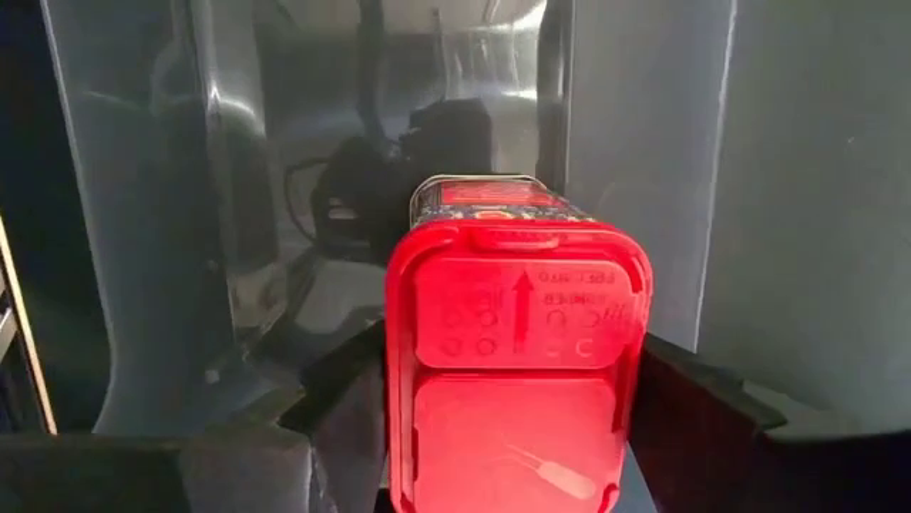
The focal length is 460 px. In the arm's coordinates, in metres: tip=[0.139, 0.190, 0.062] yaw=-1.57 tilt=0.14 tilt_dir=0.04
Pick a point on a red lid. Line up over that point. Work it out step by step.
Red lid: pixel (515, 374)
Where the gripper would land: (504, 336)
Gap right in the picture ≈ 0.000 m
Gap up in the picture ≈ 0.002 m
Picture right, in the arm's axes = (cos(yaw), sin(yaw)) = (cos(-1.57), sin(-1.57)) = (0.001, -1.000)
Picture up, in the arm's axes = (-sin(yaw), cos(yaw)) = (1.000, 0.001)
Move = gap right × picture right + gap up × picture up = 0.000 × (0.001, -1.000) + 0.002 × (1.000, 0.001) = (0.002, 0.000) m
Target = tip + move = (0.139, 0.190) + (0.002, 0.000) = (0.141, 0.190) m
Length of the move = √(0.002² + 0.000²) = 0.002 m
Already lined up (within 0.02 m)? 0.002 < 0.02, so yes
